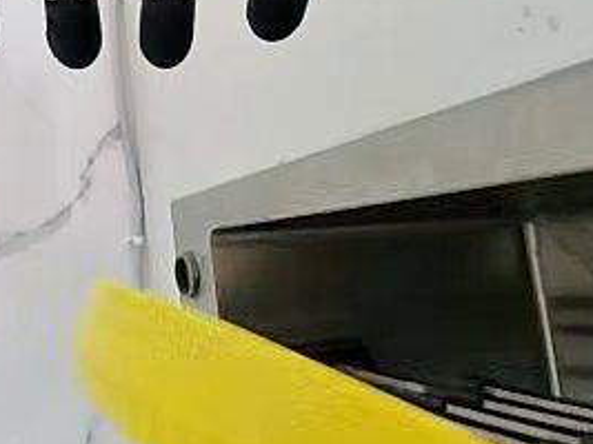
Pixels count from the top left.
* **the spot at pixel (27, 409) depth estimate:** 0.497 meters
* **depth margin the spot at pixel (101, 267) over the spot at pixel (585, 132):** 0.348 meters
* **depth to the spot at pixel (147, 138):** 0.524 meters
